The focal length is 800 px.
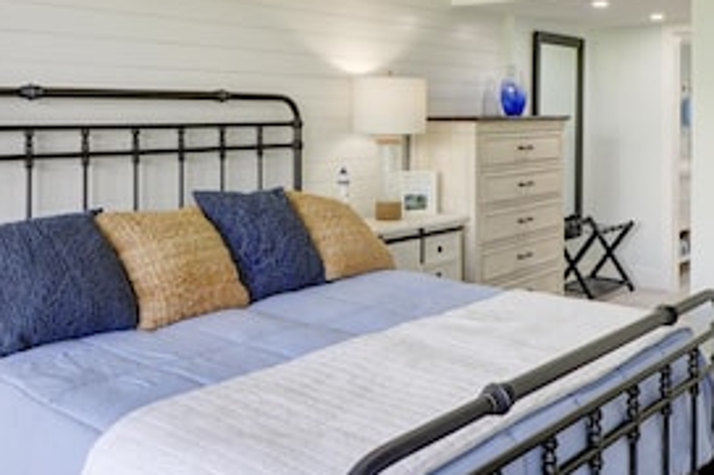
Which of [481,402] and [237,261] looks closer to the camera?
[481,402]

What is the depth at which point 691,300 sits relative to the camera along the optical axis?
2706 mm

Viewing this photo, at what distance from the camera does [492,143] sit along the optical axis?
481 cm

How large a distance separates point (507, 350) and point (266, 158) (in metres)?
2.07

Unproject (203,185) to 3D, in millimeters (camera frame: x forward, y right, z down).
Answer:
(3894, -745, -270)

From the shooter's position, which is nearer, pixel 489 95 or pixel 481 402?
pixel 481 402

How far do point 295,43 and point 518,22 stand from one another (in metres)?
2.24

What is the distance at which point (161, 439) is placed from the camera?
185 centimetres

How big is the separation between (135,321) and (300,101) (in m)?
1.88

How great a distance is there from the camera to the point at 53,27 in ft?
10.7

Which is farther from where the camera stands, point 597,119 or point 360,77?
point 597,119

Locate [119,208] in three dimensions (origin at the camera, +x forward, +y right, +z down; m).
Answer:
(3.57, -1.05, -0.14)

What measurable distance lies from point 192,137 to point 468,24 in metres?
2.41

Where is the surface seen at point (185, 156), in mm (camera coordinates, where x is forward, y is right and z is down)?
(3784, -814, -399)

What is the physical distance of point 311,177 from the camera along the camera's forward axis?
442cm

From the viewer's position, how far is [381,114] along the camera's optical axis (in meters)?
4.37

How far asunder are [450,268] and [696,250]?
1350 mm

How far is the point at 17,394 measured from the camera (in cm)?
224

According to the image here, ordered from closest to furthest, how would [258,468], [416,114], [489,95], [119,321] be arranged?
[258,468] → [119,321] → [416,114] → [489,95]

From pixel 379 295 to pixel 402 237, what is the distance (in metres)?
1.10

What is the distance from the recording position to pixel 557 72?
20.4 feet

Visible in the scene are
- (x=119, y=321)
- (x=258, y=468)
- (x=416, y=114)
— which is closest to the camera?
(x=258, y=468)

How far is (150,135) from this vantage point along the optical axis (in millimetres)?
3653
